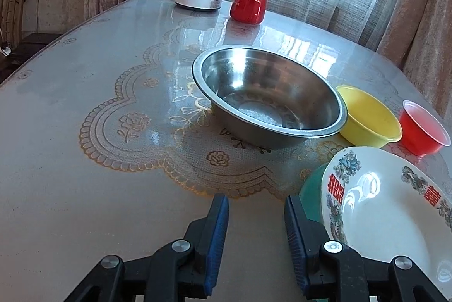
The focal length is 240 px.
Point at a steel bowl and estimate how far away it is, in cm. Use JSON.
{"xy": [271, 102], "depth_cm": 30.6}
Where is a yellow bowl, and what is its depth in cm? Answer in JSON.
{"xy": [372, 118], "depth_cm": 34.0}
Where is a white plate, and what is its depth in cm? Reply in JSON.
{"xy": [382, 207], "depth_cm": 20.4}
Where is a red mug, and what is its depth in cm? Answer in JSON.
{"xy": [249, 4], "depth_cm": 51.9}
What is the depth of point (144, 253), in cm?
13.7
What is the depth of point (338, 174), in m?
0.181
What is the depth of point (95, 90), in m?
0.237
